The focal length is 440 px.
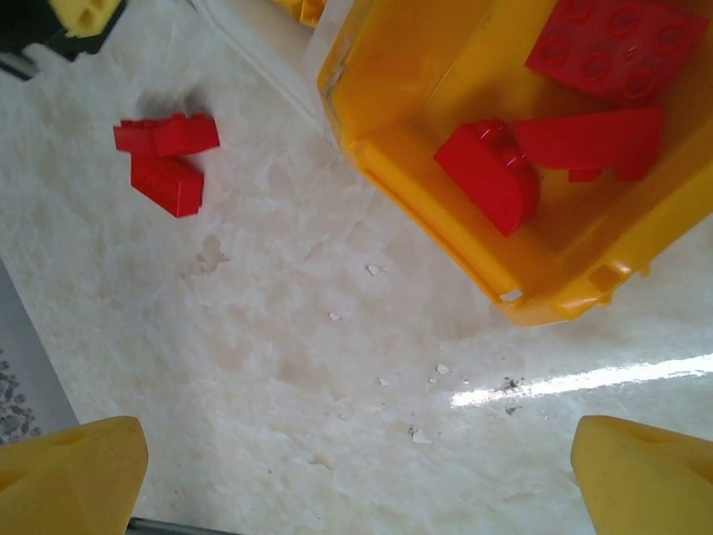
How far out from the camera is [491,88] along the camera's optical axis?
0.651 ft

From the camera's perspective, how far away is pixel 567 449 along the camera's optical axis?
23.2cm

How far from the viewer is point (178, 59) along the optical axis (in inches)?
12.50

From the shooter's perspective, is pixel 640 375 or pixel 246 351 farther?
pixel 246 351

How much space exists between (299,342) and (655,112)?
258mm

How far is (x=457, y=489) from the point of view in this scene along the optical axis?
0.284 meters

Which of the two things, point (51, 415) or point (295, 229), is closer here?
point (295, 229)

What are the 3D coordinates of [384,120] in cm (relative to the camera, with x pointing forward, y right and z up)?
(20.2, 1.3, 7.0)

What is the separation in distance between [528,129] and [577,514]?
209 millimetres

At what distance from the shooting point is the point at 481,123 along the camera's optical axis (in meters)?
0.183

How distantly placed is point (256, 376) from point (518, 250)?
262 millimetres

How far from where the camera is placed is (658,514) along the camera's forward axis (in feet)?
0.227

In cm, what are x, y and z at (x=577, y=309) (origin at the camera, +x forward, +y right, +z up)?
(13.5, 6.8, -1.1)

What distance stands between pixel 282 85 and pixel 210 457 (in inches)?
15.72

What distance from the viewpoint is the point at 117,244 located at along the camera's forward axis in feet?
1.482

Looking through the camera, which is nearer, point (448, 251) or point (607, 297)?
point (607, 297)

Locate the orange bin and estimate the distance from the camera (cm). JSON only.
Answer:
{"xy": [446, 212], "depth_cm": 18.5}

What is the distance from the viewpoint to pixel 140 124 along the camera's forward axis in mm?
323
